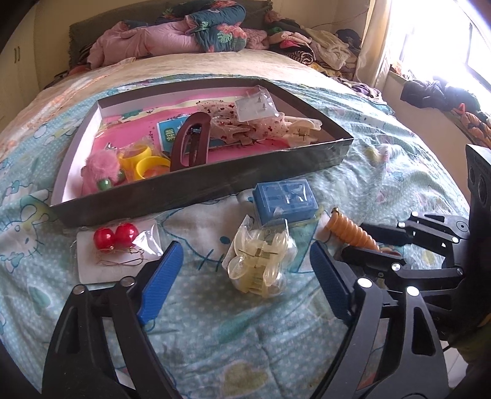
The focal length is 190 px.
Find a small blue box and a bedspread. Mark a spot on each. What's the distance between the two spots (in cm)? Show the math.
Small blue box: at (288, 200), depth: about 13.0 cm
Bedspread: at (222, 342), depth: about 8.4 cm
Offset in the image plane: about 9.3 cm
Depth offset = 13.0 - 8.4 = 4.6 cm
Distance = sqrt(offset in the image plane^2 + depth offset^2) = sqrt(9.3^2 + 4.6^2) = 10.4 cm
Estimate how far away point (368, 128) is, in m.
0.30
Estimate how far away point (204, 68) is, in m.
0.48
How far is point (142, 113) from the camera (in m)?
0.24
